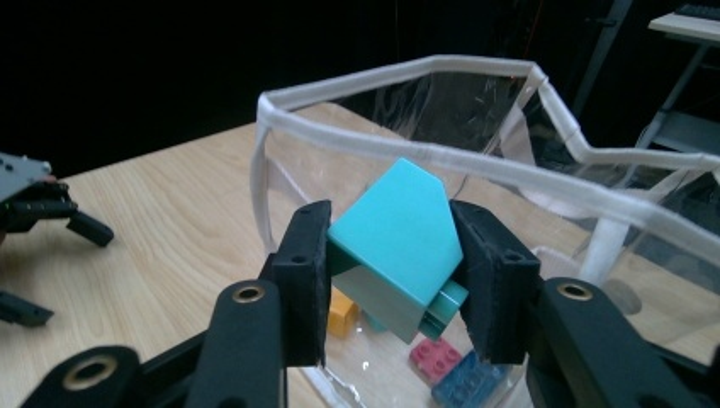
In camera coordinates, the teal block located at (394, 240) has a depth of 9.2 cm.
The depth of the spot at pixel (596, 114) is 185.0 cm.
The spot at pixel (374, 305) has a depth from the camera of 9.7 cm.
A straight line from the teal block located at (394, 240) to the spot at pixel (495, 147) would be 26.5 cm long.
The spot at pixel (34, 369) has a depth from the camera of 27.8 cm.
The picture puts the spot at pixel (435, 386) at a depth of 28.2 cm.
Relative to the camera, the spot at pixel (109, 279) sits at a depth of 35.0 cm.
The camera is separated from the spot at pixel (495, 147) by 32.4 cm.
